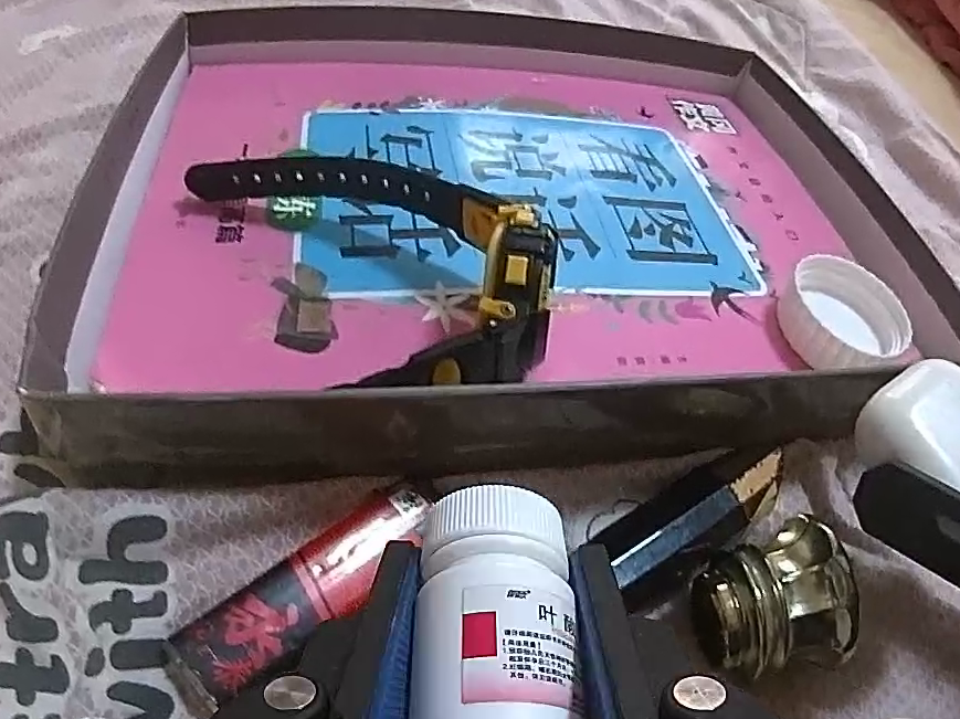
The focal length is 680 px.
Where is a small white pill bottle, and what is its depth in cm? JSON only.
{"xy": [498, 718], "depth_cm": 8.5}
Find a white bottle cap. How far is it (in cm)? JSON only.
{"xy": [866, 314], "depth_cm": 23.4}
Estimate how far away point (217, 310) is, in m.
0.193
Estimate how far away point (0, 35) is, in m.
0.272
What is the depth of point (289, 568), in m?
0.153
